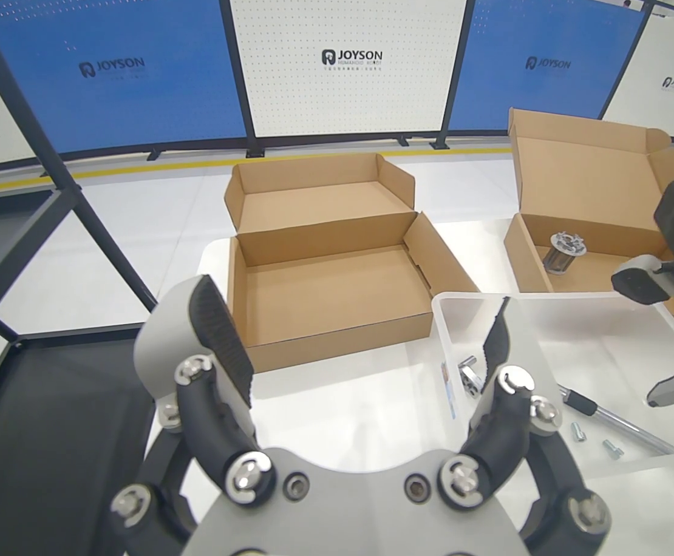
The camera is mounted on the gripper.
1. In this picture, how far from the camera is the spot at pixel [619, 27]?
1.74 m
2. In this picture, how far from the camera is the spot at pixel [61, 215]?
0.42 m
3. In this picture, how far from the camera is the spot at pixel [93, 198]?
1.71 m
4. In this picture, how far from the camera is the spot at pixel [320, 371]?
0.38 m
